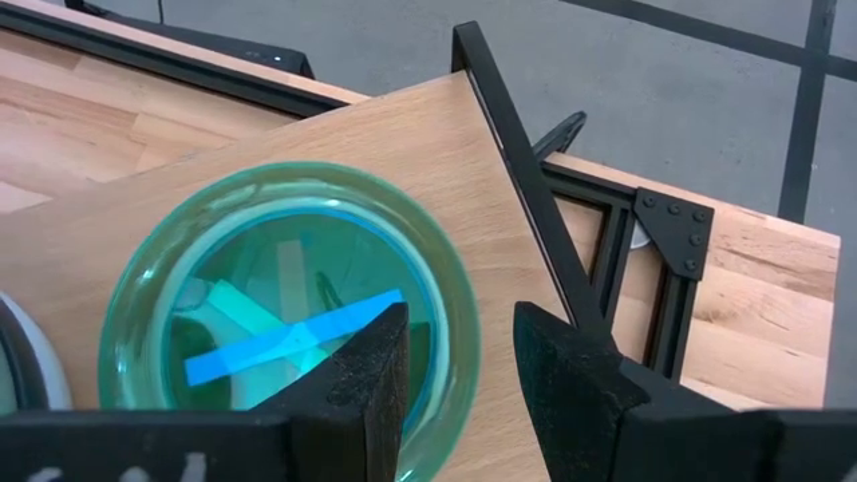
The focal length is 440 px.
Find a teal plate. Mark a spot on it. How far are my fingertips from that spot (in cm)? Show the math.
Where the fingertips would meet: at (469, 318), depth ≈ 10.9 cm
Teal plate: at (299, 243), depth ≈ 20.5 cm
Forward = object depth − fingertip depth = 20.5 − 10.9 = 9.6 cm
Right of the fingertips ≈ -7.1 cm
Down from the fingertips ≈ -1.9 cm
Distance = √(forward² + right² + down²) = √(9.6² + (-7.1)² + (-1.9)²) = 12.1 cm
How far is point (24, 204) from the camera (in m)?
0.37
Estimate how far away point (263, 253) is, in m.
0.20
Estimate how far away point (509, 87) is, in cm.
132.1
